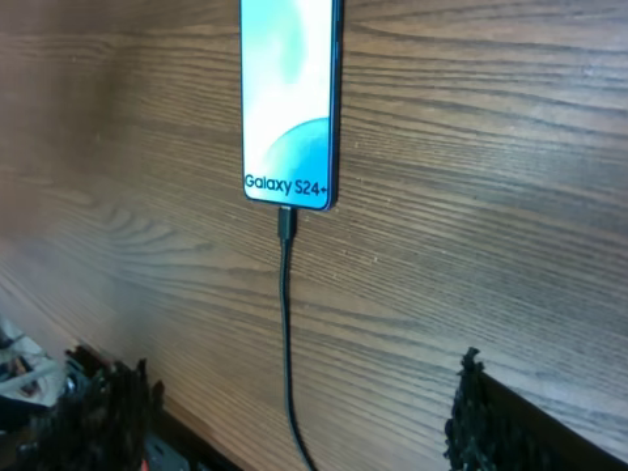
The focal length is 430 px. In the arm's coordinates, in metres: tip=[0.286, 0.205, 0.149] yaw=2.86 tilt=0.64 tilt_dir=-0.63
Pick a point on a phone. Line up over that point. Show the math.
Phone: at (289, 28)
Going straight down, the gripper lands at: (481, 243)
Offset right in the image ~ -0.120 m
Offset up in the image ~ 0.119 m
Image right, in the arm's axes = (cos(yaw), sin(yaw)) = (cos(2.86), sin(2.86)) = (-0.961, 0.278)
Image up, in the arm's axes = (-sin(yaw), cos(yaw)) = (-0.278, -0.961)
Move = offset right * image right + offset up * image up = -0.120 * (-0.961, 0.278) + 0.119 * (-0.278, -0.961) = (0.082, -0.148) m
Goal = tip + move = (0.286, 0.205) + (0.082, -0.148) = (0.368, 0.057) m
Length of the move = sqrt(0.082**2 + (-0.148)**2) = 0.169 m
Already lined up (within 0.02 m)? 0.169 >= 0.02, so no
